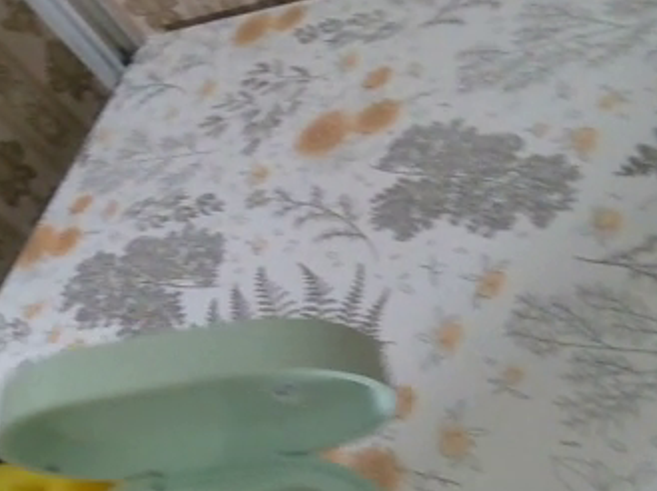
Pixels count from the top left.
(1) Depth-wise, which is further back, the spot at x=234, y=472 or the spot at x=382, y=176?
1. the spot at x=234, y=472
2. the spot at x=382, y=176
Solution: 2
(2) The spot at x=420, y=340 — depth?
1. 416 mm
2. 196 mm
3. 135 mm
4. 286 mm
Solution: 1
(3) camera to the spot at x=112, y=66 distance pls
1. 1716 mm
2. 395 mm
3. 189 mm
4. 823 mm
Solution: 4
